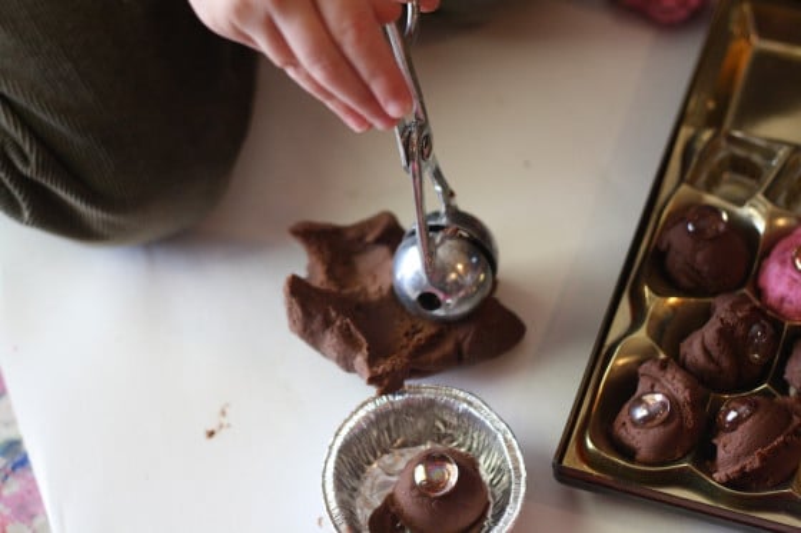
**How far is the surface at (x=173, y=139) from where the picture was taken? (in meters)**
0.531

**How far back from the lens is the foil cupcake liner at (x=411, y=435)? (in meters)**
0.510

**Can you tell how far the brown playdough lump at (x=374, y=309) is from the camera? (in meters)**
0.524

**distance camera the surface at (x=188, y=259)
(in meters)**
0.564

**From where this photo was taken, how far away is the surface at (x=15, y=363)? (in meters)**
0.542

